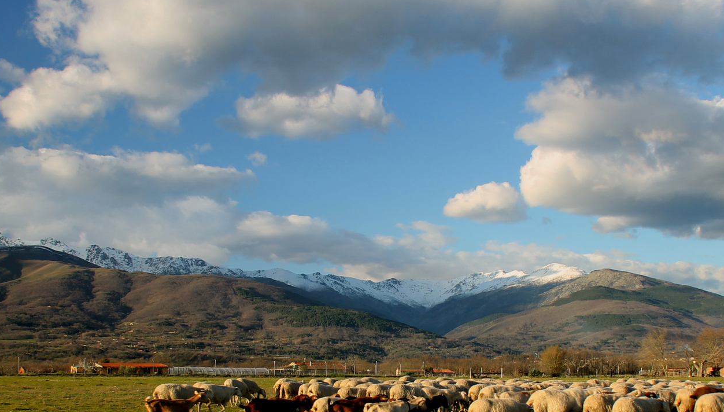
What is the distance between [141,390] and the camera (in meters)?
44.5

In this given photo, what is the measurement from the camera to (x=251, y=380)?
114ft

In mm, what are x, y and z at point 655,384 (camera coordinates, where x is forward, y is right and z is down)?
(31145, 17984, 10916)

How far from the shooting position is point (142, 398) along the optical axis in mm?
35765

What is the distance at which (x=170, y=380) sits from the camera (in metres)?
61.2

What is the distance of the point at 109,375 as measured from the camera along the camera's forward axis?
77.7 m

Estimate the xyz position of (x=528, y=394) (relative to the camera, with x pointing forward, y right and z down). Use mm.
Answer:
(25049, 8184, 9213)

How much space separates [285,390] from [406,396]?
23.4ft

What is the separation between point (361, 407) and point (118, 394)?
1071 inches

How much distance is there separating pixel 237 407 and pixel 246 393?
159 cm

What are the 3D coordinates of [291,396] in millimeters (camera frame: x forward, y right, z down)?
(28960, -3929, 10623)

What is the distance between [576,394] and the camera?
1970 centimetres

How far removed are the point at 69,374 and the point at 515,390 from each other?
74.2 m

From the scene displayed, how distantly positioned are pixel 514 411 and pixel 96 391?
37601 millimetres

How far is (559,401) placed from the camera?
1869 centimetres

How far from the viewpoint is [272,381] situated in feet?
219

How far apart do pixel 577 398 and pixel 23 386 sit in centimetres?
4828

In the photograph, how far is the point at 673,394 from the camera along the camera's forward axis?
80.5 ft
